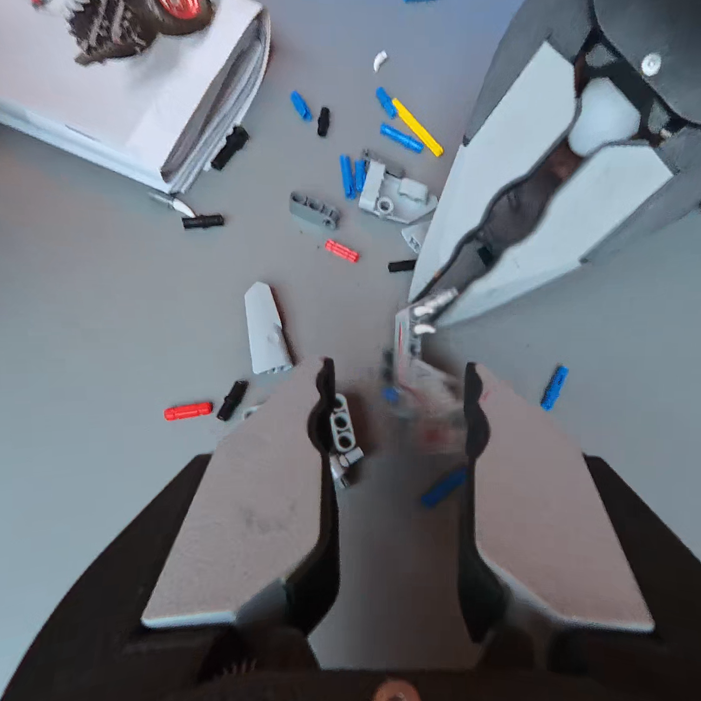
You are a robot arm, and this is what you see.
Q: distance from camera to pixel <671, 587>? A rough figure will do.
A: Around 2 in.
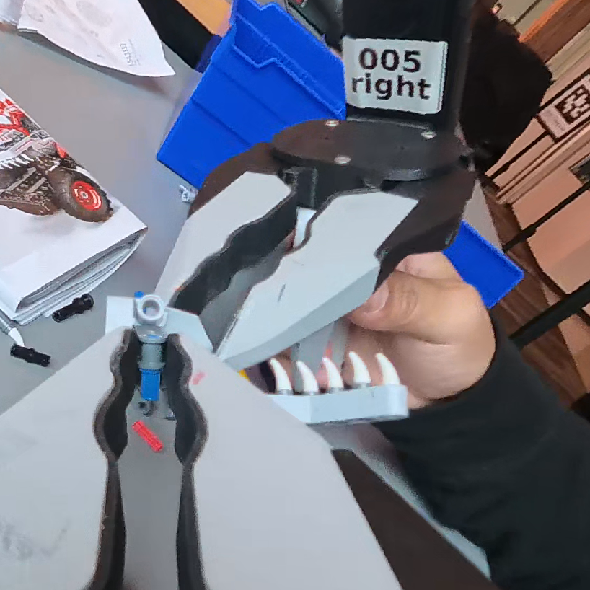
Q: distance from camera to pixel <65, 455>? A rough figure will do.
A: Around 3 in.
